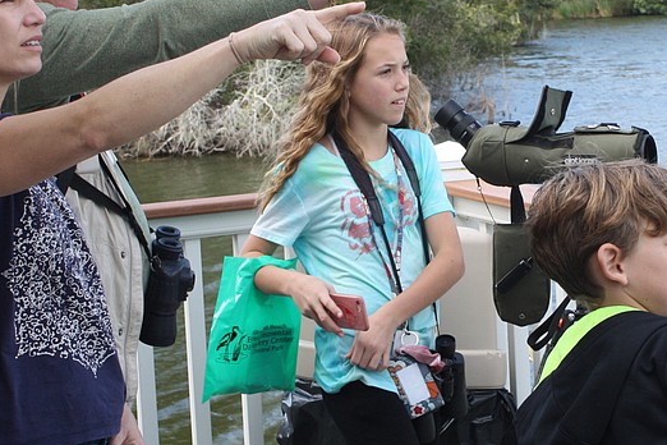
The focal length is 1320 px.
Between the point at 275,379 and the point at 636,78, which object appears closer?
the point at 275,379

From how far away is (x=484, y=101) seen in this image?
62.4 feet

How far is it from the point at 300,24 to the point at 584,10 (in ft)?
120

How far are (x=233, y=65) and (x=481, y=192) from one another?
56.3 inches

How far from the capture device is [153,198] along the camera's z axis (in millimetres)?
15560

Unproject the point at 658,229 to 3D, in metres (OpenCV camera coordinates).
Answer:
(0.42, 0.01, 1.69)

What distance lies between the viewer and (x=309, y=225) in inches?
101

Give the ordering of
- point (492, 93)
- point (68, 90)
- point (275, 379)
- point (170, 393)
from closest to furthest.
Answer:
1. point (68, 90)
2. point (275, 379)
3. point (170, 393)
4. point (492, 93)

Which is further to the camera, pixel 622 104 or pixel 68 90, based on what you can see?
pixel 622 104

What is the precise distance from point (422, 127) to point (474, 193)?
0.22m

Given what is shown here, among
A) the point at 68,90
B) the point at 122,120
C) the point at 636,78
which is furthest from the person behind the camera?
the point at 636,78

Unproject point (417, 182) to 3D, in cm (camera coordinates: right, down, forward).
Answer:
(17, -8, 262)

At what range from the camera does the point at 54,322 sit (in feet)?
5.38

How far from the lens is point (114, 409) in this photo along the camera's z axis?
171cm

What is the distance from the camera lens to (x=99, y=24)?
183 centimetres

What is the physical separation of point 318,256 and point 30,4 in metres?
1.06

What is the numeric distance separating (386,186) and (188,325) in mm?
642

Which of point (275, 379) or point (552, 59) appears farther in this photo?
point (552, 59)

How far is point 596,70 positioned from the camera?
25413 mm

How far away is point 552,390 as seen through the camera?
5.49 feet

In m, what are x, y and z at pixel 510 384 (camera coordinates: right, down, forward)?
(0.39, 0.35, 2.88)

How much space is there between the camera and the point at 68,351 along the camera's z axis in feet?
5.41

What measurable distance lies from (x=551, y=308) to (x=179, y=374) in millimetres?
7383
